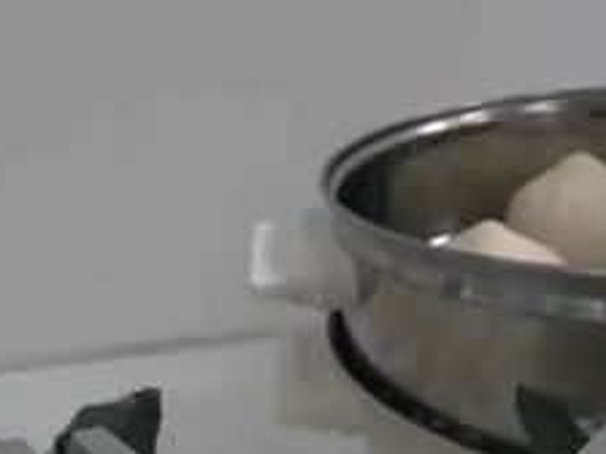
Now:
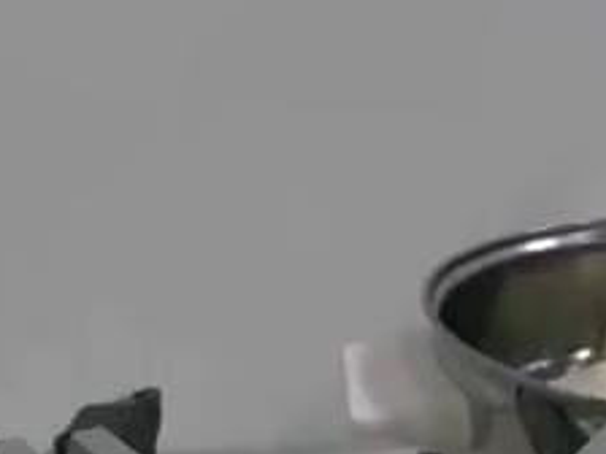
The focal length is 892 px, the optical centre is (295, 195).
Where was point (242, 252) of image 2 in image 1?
[180, 150]
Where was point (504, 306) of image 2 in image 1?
[400, 183]
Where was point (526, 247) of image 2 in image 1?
[420, 129]
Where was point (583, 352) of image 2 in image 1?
[485, 220]
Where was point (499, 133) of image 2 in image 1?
[420, 22]
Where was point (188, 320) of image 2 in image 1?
[134, 218]
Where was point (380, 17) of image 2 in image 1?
out of view
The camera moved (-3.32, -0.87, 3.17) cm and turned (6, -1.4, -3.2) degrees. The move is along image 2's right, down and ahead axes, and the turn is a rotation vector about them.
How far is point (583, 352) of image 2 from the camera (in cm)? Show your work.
Same point in image 1: (485, 220)
Lens distortion: small
With the camera's turn undone = (485, 220) rotated by (-6, 1.4, 3.2) degrees = (505, 326)
Parallax in x = 505 - 583 = -78 px
Pixels from centre = 505 - 295 = 210 px
Depth = (focal length * move right - pixels from centre * move ahead) / parallax = (892 * (-3.32) - 210 * 3.17) / (-78) = (-2961.44 - 665.7) / (-78) = -3627.14 / (-78) = 46.5 cm
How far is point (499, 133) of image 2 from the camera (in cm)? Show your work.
Same point in image 1: (420, 22)
Lens distortion: small
With the camera's turn undone = (420, 22) rotated by (-6, 1.4, 3.2) degrees = (447, 125)
Parallax in x = 447 - 499 = -52 px
Pixels from centre = 447 - 295 = 152 px
Depth = (focal length * move right - pixels from centre * move ahead) / parallax = (892 * (-3.32) - 152 * 3.17) / (-52) = (-2961.44 - 481.84) / (-52) = -3443.28 / (-52) = 66.2 cm
